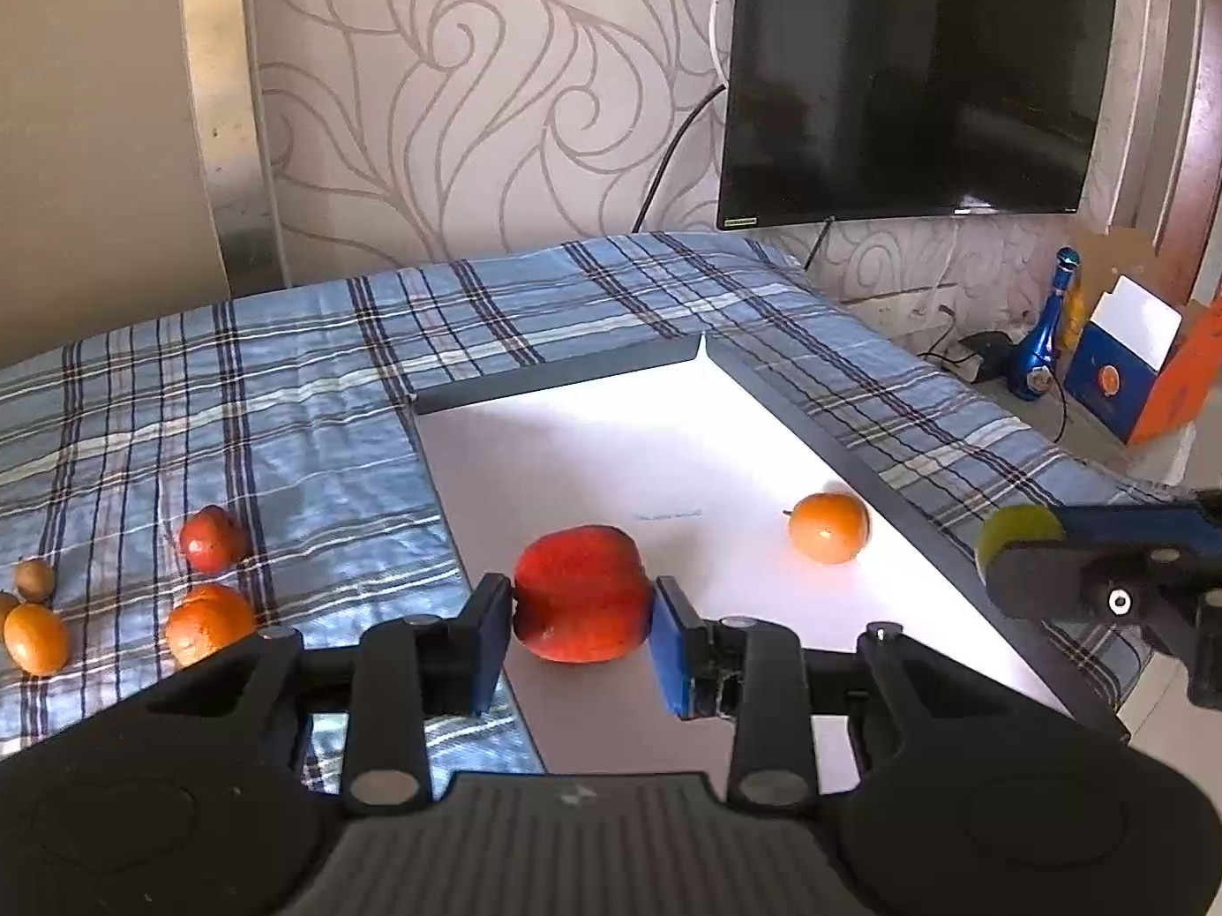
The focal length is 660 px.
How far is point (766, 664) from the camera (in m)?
0.09
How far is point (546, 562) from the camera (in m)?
0.15
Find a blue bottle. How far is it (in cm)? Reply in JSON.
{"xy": [1035, 355], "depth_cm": 103.4}
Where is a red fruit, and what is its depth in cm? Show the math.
Pixel: (580, 582)
Endpoints: (582, 527), (582, 663)
Size in pixels = 663 - 527 = 136 px
Physical size: about 3.2 cm
Depth = focal length * physical size / size in pixels = 660 * 3.2 / 136 = 15.5 cm
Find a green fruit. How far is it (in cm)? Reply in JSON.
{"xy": [1015, 522], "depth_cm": 13.9}
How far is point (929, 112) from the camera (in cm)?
70.7
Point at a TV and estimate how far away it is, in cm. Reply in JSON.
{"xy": [923, 36], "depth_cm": 63.1}
